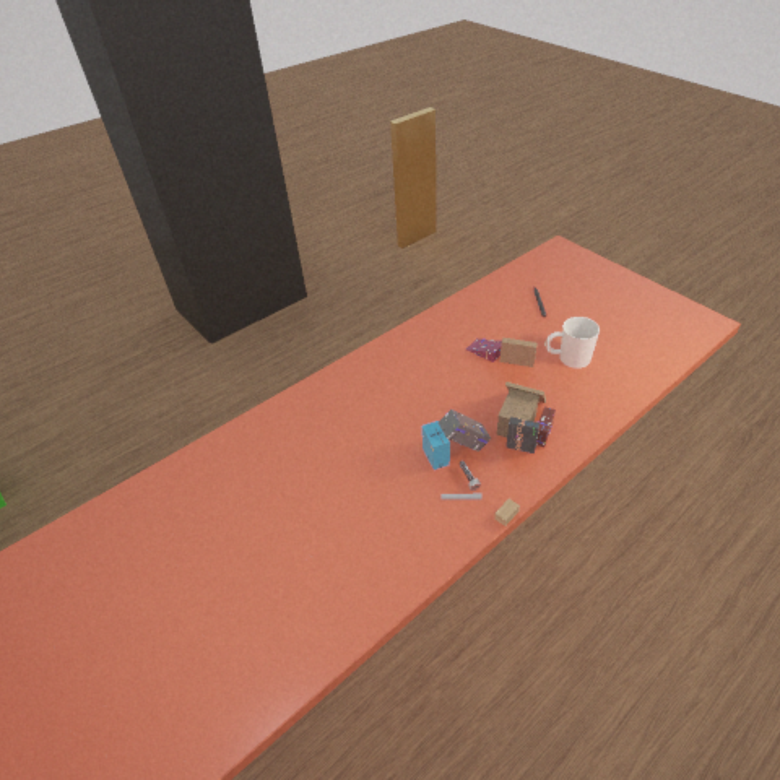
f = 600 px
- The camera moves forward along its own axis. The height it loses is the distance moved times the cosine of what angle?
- 45°
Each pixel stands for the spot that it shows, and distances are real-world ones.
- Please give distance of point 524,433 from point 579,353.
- 270 millimeters
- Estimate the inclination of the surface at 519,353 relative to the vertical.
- 2°
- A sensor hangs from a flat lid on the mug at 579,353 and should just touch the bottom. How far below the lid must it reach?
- 82 millimeters
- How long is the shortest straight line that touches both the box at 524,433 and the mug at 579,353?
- 244 millimeters
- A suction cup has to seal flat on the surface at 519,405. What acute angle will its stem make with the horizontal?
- 90°
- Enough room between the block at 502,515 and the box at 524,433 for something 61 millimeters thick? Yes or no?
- yes
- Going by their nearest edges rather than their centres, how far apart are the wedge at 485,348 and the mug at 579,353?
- 88 millimeters
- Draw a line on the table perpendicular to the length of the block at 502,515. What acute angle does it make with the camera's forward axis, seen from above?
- 46°
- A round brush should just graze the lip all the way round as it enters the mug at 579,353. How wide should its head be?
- 73 millimeters
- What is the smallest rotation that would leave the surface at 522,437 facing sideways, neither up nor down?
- 0°
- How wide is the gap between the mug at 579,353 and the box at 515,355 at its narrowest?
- 23 millimeters
